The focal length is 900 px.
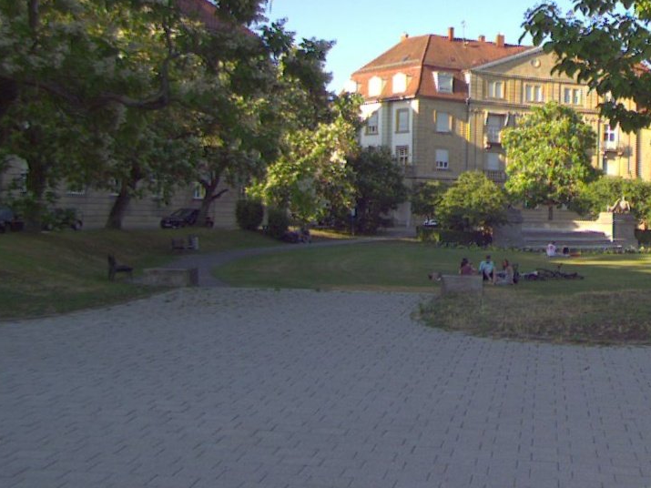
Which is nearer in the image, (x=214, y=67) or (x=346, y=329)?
(x=346, y=329)

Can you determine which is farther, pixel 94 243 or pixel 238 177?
pixel 238 177

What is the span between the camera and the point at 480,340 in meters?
9.31

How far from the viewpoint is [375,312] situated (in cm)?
1141

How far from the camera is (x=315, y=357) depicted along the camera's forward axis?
8.32 m

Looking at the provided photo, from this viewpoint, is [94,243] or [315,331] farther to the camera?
[94,243]

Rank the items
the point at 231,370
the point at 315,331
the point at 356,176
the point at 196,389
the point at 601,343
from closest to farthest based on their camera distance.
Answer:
the point at 196,389 → the point at 231,370 → the point at 601,343 → the point at 315,331 → the point at 356,176

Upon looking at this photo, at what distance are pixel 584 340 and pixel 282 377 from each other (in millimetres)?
3463

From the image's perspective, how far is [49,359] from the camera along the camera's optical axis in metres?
8.42

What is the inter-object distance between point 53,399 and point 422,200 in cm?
5928

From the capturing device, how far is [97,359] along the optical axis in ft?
27.5

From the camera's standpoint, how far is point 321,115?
221ft

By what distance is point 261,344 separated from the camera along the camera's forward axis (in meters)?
9.04

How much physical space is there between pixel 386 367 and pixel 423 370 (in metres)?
0.33

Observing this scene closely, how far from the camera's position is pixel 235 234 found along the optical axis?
185ft

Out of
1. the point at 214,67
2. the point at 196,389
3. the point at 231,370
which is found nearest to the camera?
the point at 196,389

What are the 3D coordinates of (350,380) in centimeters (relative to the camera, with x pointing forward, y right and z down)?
(740, 22, 106)

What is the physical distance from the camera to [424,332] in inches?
385

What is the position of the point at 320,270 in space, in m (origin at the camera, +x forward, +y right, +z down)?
(33.84, -0.05, 0.95)

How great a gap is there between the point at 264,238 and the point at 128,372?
1976 inches

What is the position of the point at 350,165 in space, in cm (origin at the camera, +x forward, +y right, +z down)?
(6294, 192, -525)

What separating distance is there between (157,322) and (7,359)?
7.46 ft

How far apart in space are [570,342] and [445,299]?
129 inches
